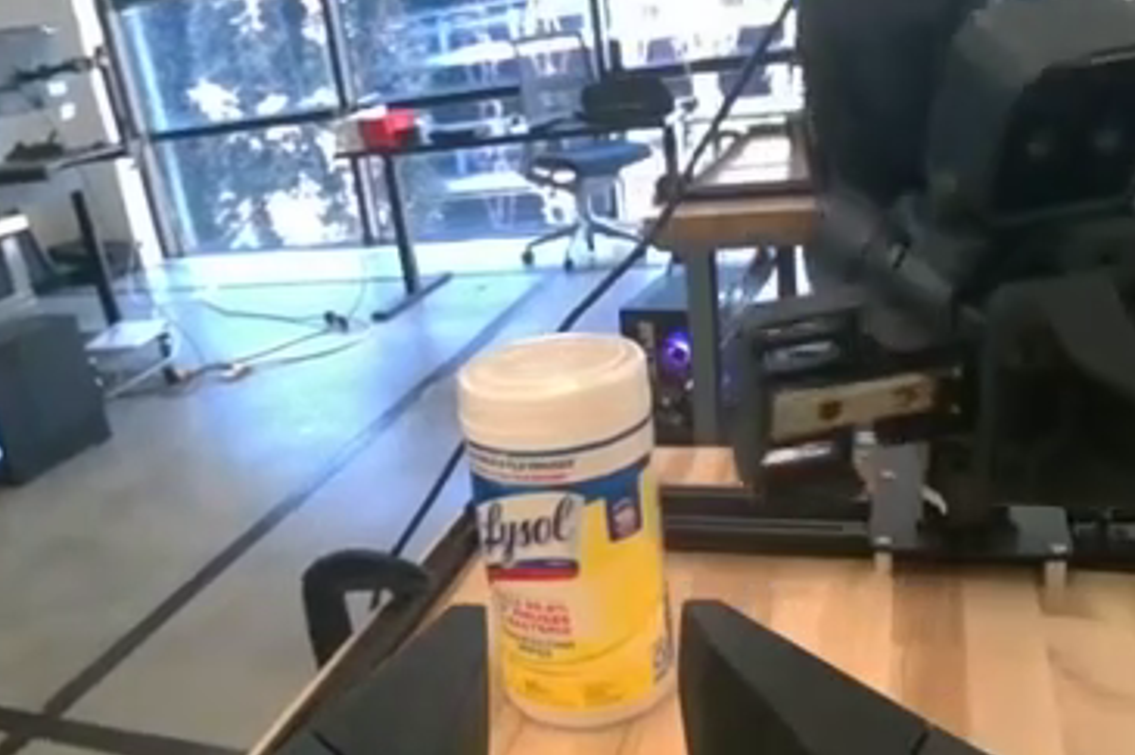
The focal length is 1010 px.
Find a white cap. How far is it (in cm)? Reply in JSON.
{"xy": [551, 393], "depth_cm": 51.6}
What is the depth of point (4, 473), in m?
3.52
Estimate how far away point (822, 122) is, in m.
0.32
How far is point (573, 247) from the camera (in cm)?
494.9
